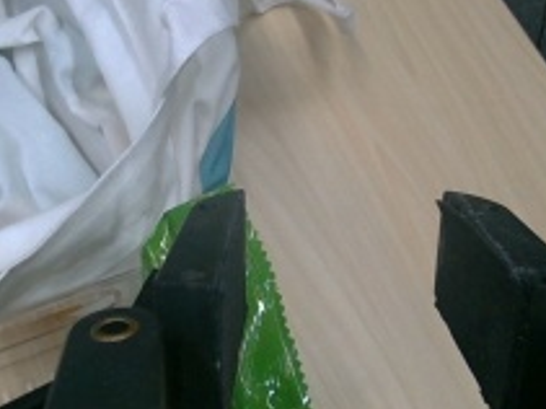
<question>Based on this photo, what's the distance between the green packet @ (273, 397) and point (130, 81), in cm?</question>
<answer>17.3 centimeters</answer>
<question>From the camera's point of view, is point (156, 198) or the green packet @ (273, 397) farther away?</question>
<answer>point (156, 198)</answer>
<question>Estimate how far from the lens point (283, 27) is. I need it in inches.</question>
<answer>14.6 inches</answer>
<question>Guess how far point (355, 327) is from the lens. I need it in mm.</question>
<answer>304 millimeters</answer>
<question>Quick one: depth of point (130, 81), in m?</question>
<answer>0.263 meters</answer>
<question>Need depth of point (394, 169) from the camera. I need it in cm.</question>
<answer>34.8 centimeters</answer>
